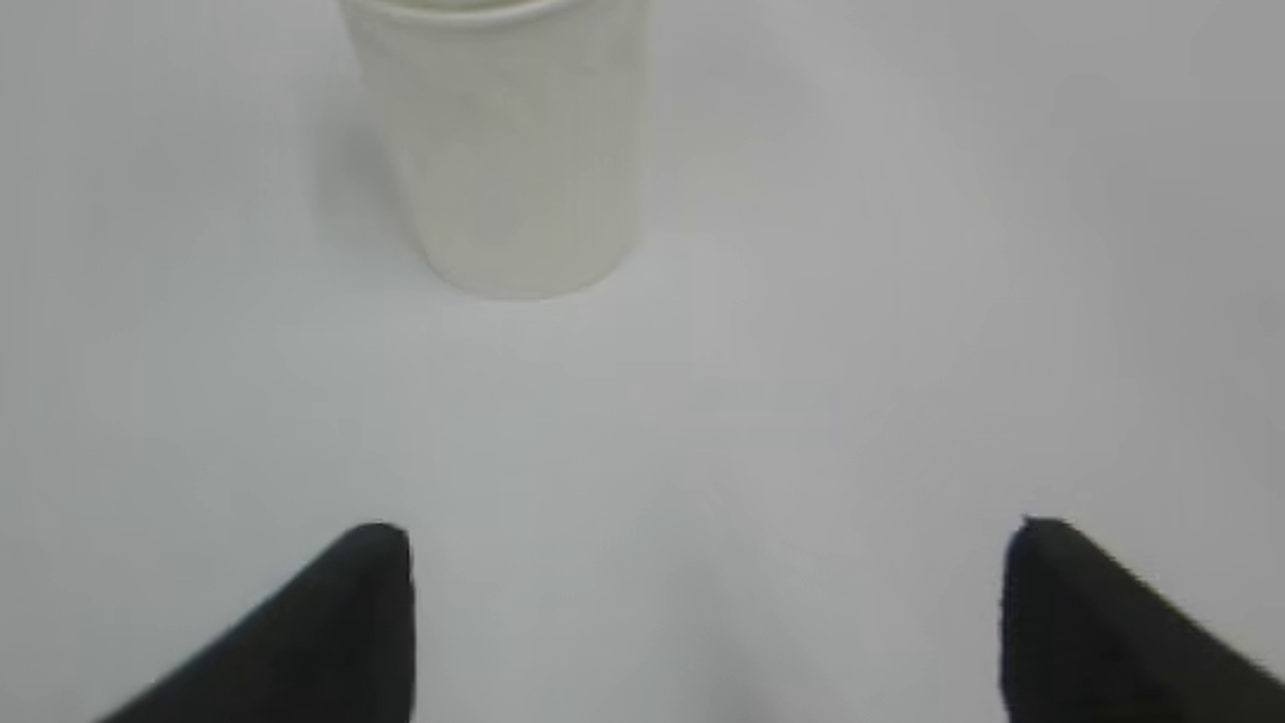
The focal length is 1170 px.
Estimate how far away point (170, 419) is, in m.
0.24
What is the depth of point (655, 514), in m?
0.22
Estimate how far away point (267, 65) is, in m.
0.33
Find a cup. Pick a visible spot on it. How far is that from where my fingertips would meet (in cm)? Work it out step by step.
Where the fingertips would meet: at (714, 646), depth ≈ 12.0 cm
Cup: at (503, 55), depth ≈ 20.8 cm
Ahead = object depth - fingertip depth = 20.8 - 12.0 = 8.8 cm
Right of the fingertips ≈ -3.6 cm
Down from the fingertips ≈ -7.9 cm
Straight-line distance = √(ahead² + right² + down²) = √(8.8² + (-3.6)² + (-7.9)²) = 12.4 cm
